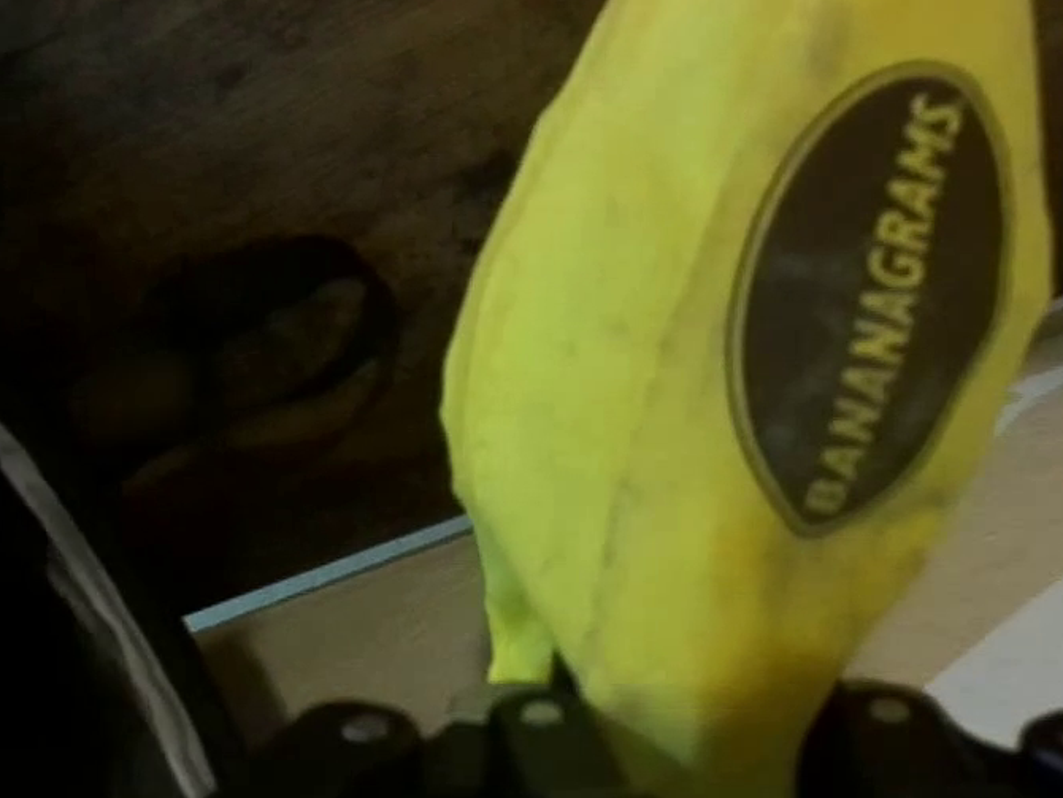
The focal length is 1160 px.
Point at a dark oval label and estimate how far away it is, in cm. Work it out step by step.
Position in the image: (871, 289)
Opposite edges: (769, 489), (964, 88)
Size in pixels = sqrt((964 - 769)**2 + (489 - 88)**2) = 446 px
True size ~ 4.4 cm
Distance = focal length * true size / size in pixels = 1160 * 4.4 / 446 = 11.4 cm
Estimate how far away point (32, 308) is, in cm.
40.1
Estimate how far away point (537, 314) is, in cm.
14.2
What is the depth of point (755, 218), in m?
0.121
